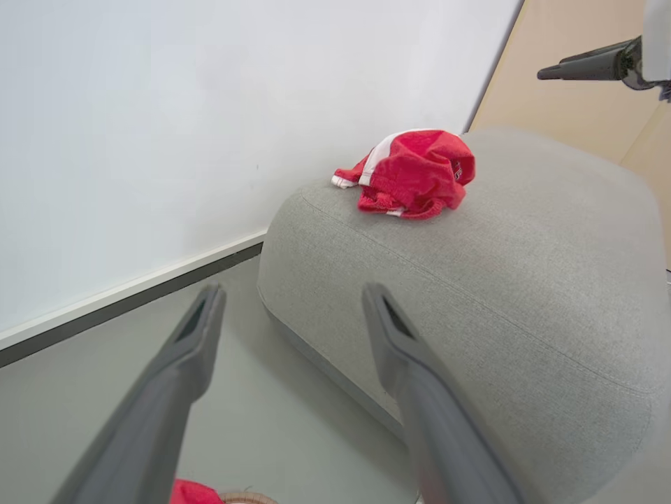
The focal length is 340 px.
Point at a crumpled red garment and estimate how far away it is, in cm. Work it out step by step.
Pixel: (411, 175)
Edge pixels: (334, 174), (475, 174)
Apparent size = 475 - 334 = 141 px
Actual size ≈ 19.9 cm
Distance = focal length * actual size / apparent size = 340 * 19.9 / 141 = 48.0 cm
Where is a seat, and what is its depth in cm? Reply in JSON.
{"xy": [467, 302], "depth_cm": 40.0}
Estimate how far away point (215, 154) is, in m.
0.671
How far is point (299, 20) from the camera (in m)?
0.640
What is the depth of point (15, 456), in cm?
47.0
